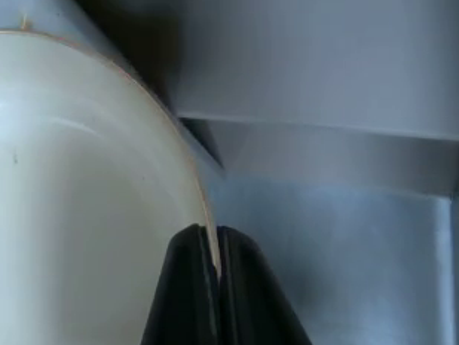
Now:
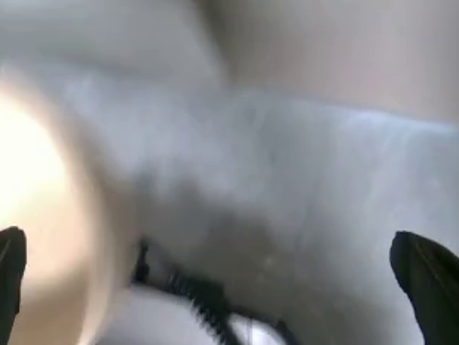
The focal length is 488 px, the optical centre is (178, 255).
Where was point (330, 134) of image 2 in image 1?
[298, 202]
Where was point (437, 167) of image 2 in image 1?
[376, 220]
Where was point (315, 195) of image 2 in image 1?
[292, 247]
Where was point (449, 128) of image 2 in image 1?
[380, 193]
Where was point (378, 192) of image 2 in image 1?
[336, 241]
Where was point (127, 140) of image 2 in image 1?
hidden
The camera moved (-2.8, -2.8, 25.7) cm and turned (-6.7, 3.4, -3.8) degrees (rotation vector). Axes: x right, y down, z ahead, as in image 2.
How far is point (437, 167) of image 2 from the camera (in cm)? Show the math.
Same point in image 1: (376, 220)
Lens distortion: small
Without the rotation = (376, 220) rotated by (6.7, -3.4, 3.8) degrees = (349, 176)
Disparity in x = 349 - 437 = -88 px
Pixels from centre = 349 - 178 = 171 px
Depth = (focal length · move right - pixels from centre · move ahead) / disparity = (488 · (-2.8) - 171 · 25.7) / (-88) = (-1366.4 - 4394.7) / (-88) = -5761.1 / (-88) = 65.5 cm
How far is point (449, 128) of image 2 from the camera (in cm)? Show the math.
Same point in image 1: (380, 193)
Lens distortion: small
Without the rotation = (380, 193) rotated by (6.7, -3.4, 3.8) degrees = (356, 149)
Disparity in x = 356 - 449 = -93 px
Pixels from centre = 356 - 178 = 178 px
Depth = (focal length · move right - pixels from centre · move ahead) / disparity = (488 · (-2.8) - 178 · 25.7) / (-93) = (-1366.4 - 4574.6) / (-93) = -5941 / (-93) = 63.9 cm
